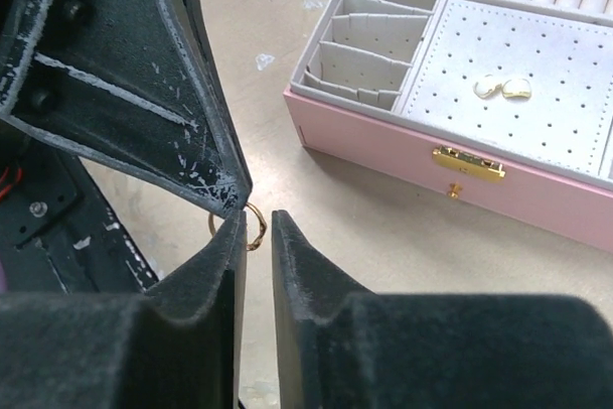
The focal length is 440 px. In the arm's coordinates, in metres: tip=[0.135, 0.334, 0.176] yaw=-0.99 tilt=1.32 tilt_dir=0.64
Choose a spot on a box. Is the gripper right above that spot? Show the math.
Box: pixel (525, 13)
Spot straight below the gripper: (318, 294)
Offset right in the image ≈ 0.142 m
Offset up in the image ≈ 0.144 m
Image right, in the arm's axes = (cos(yaw), sin(yaw)) = (cos(-0.99), sin(-0.99)) = (0.549, -0.836)
Image up, in the arm's axes = (-sin(yaw), cos(yaw)) = (0.836, 0.549)
Move = offset right * image right + offset up * image up = 0.142 * (0.549, -0.836) + 0.144 * (0.836, 0.549) = (0.198, -0.040) m
Target = tip + move = (0.135, 0.334) + (0.198, -0.040) = (0.333, 0.294) m
Length of the move = sqrt(0.198^2 + (-0.040)^2) = 0.202 m
Lined up (within 0.02 m)? 0.202 >= 0.02, so no
